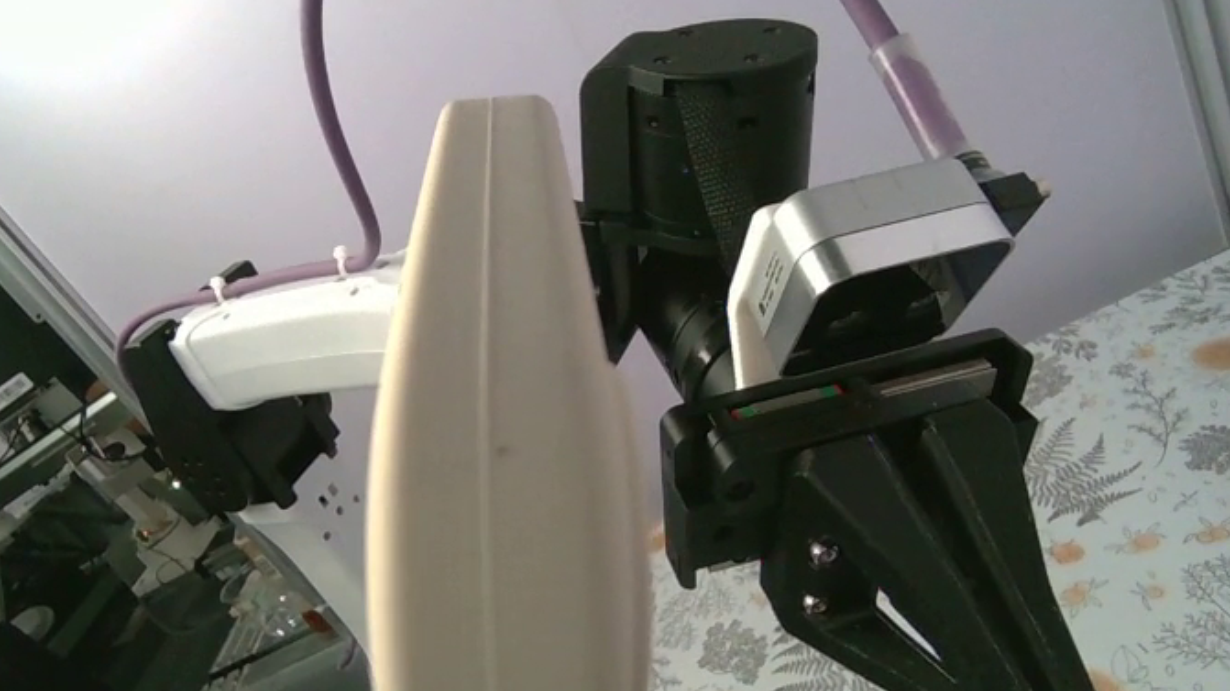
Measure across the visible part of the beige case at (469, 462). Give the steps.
True size ≈ 2.2 cm
Endpoints: (371, 462), (635, 462)
Size in the image = 635 - 371 = 264 px
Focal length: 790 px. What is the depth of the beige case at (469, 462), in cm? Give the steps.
Distance from the camera = focal length · true size / size in the image = 790 · 2.2 / 264 = 6.6 cm
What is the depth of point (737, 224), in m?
0.244
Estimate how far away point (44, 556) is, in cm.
342.5
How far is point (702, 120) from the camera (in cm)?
23.0
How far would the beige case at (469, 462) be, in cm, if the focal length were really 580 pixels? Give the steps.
Distance from the camera = focal length · true size / size in the image = 580 · 2.2 / 264 = 4.8 cm
